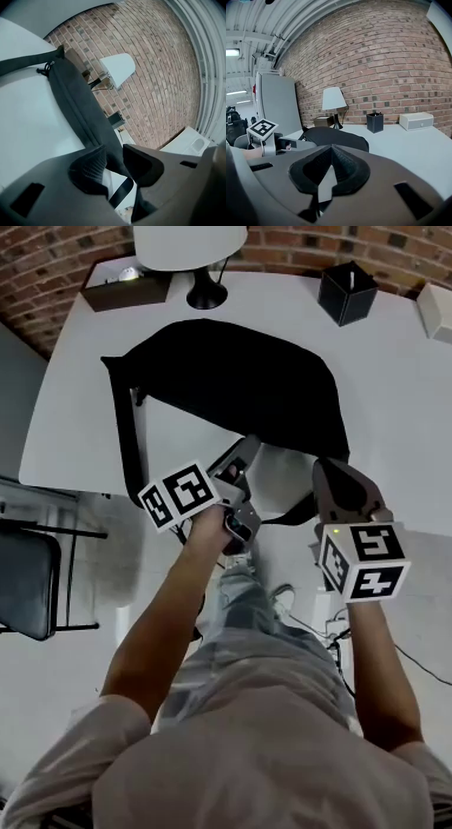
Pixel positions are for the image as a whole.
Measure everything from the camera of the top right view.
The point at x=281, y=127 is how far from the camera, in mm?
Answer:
~712 mm
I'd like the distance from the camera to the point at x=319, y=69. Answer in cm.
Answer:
~71.3 cm
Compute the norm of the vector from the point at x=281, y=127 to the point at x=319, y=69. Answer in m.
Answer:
~0.918 m
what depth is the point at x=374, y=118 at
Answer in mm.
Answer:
~408 mm
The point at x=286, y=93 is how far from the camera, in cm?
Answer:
~77.1 cm
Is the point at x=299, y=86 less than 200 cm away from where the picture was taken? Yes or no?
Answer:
yes
